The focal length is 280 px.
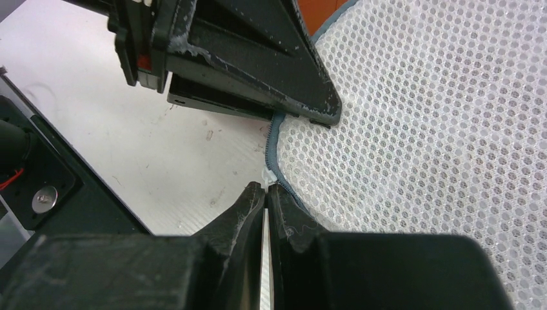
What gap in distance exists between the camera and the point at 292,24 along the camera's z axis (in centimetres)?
12.2

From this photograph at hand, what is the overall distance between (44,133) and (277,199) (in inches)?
14.06

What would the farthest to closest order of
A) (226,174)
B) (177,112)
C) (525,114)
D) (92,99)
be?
(92,99) > (177,112) > (226,174) > (525,114)

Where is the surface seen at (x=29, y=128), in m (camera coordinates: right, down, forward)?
(-0.291, -0.032, 0.332)

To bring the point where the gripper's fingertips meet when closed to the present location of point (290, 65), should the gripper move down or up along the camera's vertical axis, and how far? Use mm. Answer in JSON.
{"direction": "up", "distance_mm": 57}

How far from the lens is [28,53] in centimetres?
40.3

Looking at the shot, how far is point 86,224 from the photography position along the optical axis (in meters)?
0.28

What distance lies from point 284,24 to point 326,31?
4.8 centimetres

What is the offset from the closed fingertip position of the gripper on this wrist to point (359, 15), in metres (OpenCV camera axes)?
(0.051, -0.093, 0.001)

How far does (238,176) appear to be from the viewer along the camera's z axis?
0.27 meters

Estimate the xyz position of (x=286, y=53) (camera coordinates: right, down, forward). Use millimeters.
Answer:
(6, -43, 120)

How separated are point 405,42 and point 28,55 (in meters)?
0.50

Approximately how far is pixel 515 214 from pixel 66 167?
0.38m

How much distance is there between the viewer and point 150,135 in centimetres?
30.9

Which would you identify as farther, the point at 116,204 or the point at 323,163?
the point at 116,204

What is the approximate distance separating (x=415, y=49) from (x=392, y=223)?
8.9 centimetres

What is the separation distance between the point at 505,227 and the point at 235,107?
0.13 metres

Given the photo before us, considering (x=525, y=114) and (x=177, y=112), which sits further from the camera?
(x=177, y=112)

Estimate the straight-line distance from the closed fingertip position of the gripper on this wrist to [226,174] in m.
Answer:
0.13

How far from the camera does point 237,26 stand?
108 mm

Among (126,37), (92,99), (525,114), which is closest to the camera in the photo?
(126,37)

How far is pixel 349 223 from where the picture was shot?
0.13 meters

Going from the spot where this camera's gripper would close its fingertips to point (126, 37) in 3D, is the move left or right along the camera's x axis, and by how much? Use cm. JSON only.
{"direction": "left", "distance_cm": 4.7}

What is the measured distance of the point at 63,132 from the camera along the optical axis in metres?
0.34

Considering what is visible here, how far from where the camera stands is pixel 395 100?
0.14 metres

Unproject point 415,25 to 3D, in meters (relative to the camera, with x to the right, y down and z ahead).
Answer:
(0.074, -0.067, 0.143)

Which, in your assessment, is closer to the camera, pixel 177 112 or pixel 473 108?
pixel 473 108
